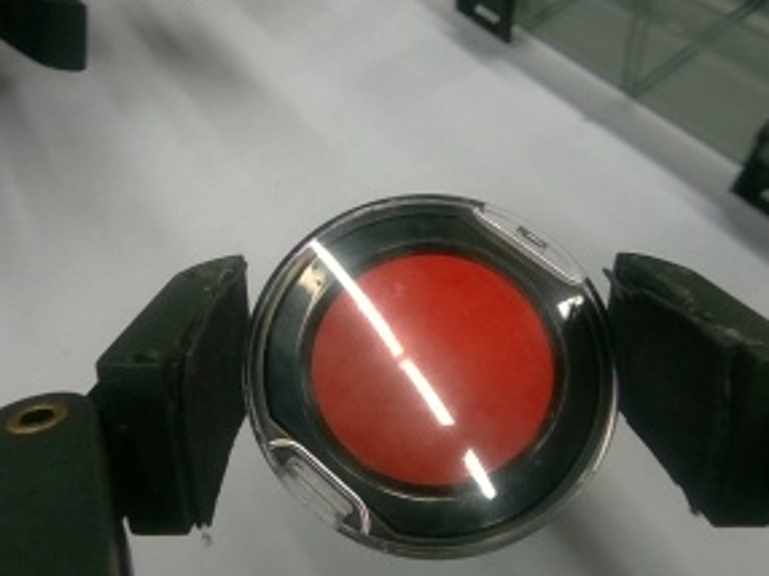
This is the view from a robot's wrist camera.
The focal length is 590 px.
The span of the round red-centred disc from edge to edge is 1.4 inches.
